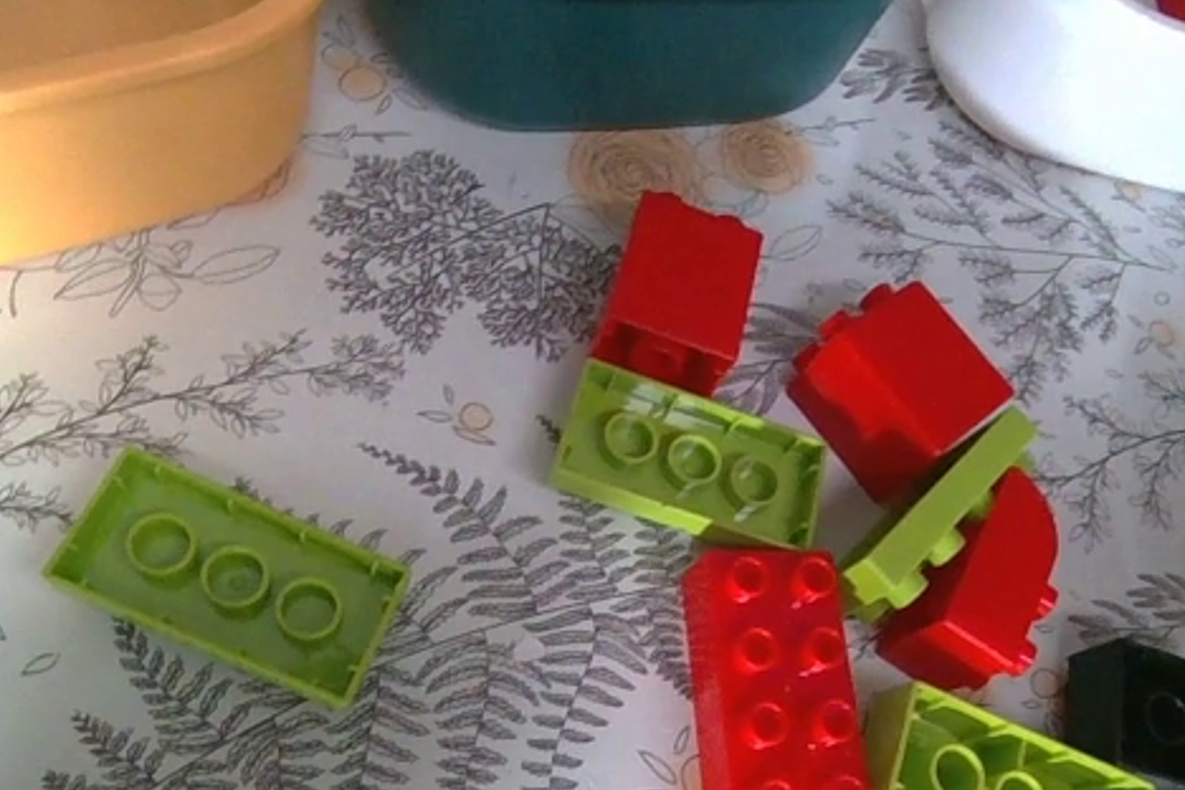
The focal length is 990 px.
Toward which side of the frame must the green brick located at (170, 550) be moved to get to the dark teal tub located at (520, 34)? Say left or right. right
To put the dark teal tub located at (520, 34) where the white tub located at (1059, 59) is, should it go right or left in the photo? right
Vertical direction only, in the image: which way is the green brick located at (170, 550) from the dark teal tub located at (520, 34), up or down? down
Which vertical direction in the frame gets the green brick located at (170, 550) over to the white tub located at (1059, 59)? up
Based on the image, is the green brick located at (170, 550) more than 0.05 metres across? nope
